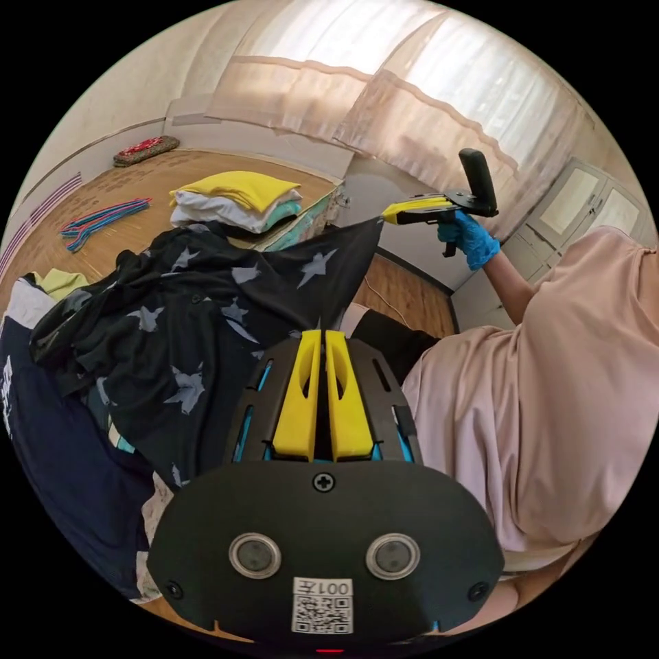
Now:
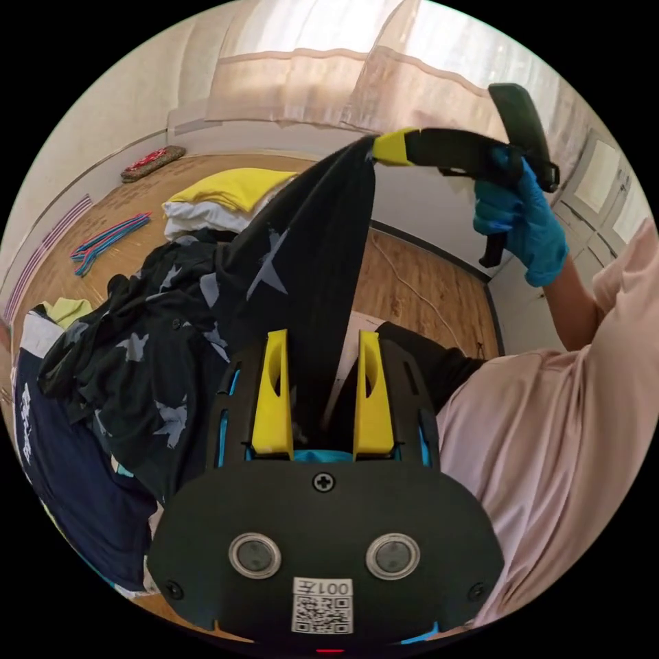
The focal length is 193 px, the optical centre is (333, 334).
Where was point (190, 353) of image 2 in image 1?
[210, 324]
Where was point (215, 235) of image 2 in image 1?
[224, 229]
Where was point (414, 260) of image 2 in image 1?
[384, 272]
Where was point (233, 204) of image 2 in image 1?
[248, 203]
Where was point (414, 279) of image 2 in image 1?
[383, 289]
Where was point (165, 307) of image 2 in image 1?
[182, 284]
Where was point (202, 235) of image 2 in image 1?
[213, 227]
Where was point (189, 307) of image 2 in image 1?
[209, 285]
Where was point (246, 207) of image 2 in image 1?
[260, 208]
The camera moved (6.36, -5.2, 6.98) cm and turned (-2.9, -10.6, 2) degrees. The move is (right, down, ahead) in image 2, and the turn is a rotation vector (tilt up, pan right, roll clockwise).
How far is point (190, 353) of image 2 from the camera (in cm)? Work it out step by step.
Same point in image 1: (210, 324)
Lens distortion: too large to triangulate
Estimated depth ~ 23.6 cm
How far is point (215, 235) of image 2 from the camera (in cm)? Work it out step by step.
Same point in image 1: (224, 229)
Lens distortion: too large to triangulate
Estimated depth ~ 36.4 cm
